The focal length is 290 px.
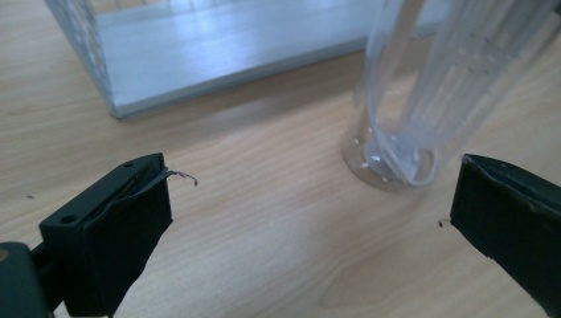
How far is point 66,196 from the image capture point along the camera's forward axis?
0.655 feet

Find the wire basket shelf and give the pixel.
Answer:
(218,53)
